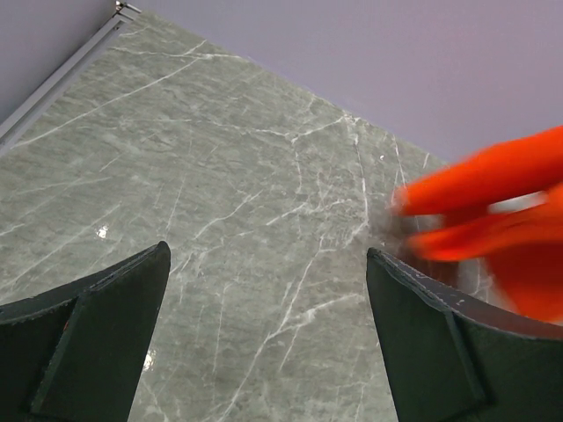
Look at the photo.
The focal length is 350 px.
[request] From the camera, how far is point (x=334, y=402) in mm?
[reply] Estimated at 383 millimeters.
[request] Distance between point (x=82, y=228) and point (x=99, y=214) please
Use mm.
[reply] 24 millimeters
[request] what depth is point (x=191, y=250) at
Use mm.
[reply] It's roughly 407 millimeters from the lens.
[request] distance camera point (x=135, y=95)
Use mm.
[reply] Point (x=135, y=95) sits about 494 millimeters away.
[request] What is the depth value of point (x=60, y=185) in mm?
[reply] About 382 millimeters.
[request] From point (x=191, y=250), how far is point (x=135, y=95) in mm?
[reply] I'd say 253 millimeters.
